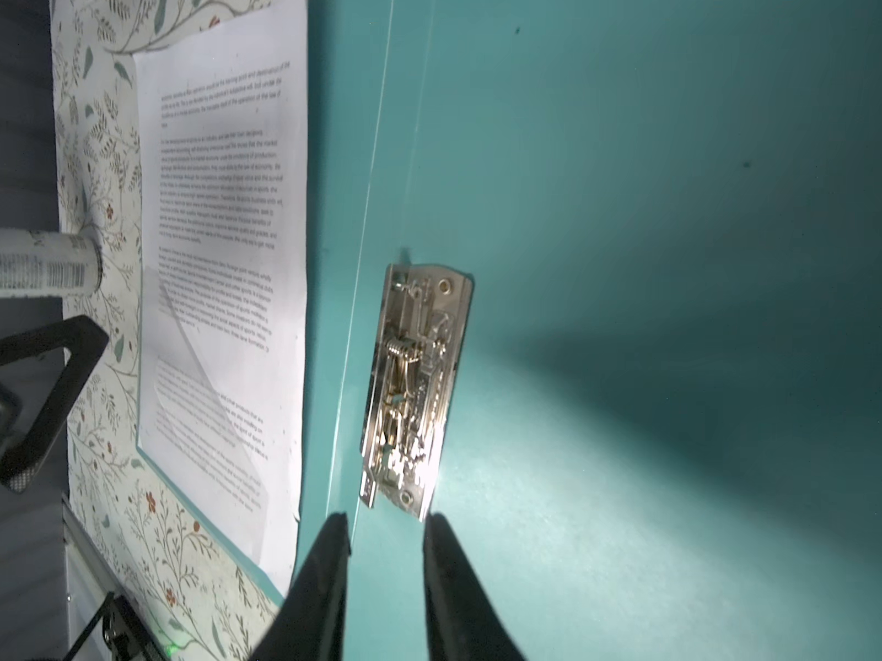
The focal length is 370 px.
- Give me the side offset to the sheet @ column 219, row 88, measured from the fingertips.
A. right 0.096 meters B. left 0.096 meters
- B.
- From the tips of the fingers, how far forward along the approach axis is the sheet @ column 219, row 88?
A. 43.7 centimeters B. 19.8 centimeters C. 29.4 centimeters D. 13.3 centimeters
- B.
